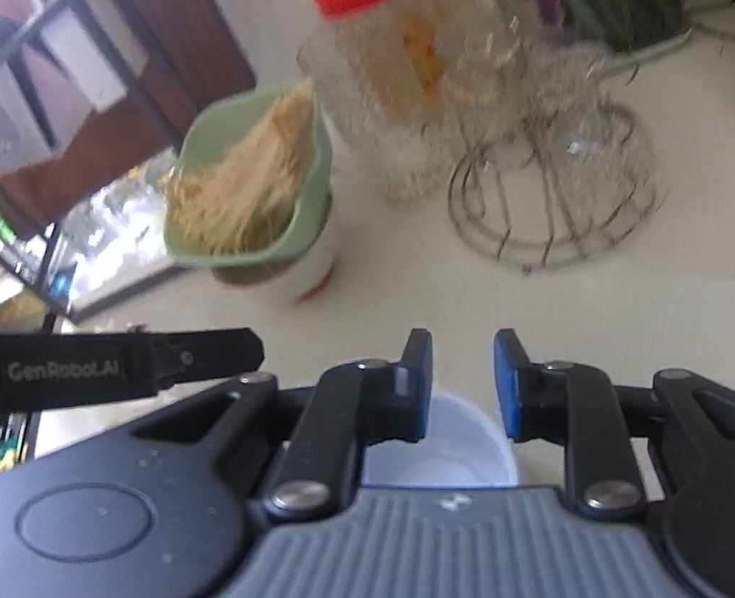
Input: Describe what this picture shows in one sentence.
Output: A dark gripper with blue-tipped fingers reaches over a pale surface holding a whitish bowl, a green container with something tan in it, a round wire rack and some clear glassware.
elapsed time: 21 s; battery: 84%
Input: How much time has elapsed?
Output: 21 s
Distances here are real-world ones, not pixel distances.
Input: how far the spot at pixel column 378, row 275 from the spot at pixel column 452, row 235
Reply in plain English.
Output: Between the spot at pixel column 378, row 275 and the spot at pixel column 452, row 235, the distance is 0.067 m.
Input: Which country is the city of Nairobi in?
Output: Kenya
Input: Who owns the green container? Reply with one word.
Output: Unknown
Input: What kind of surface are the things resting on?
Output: A pale, cream-coloured tabletop
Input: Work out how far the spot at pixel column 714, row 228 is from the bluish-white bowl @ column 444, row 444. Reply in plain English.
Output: From the spot at pixel column 714, row 228 to the bluish-white bowl @ column 444, row 444 it is 0.237 m.
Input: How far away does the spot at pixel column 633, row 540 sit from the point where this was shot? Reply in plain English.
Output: The camera sees the spot at pixel column 633, row 540 at a depth of 0.048 m.
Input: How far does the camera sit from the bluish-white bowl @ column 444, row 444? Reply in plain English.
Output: The picture puts the bluish-white bowl @ column 444, row 444 at a depth of 0.322 m.
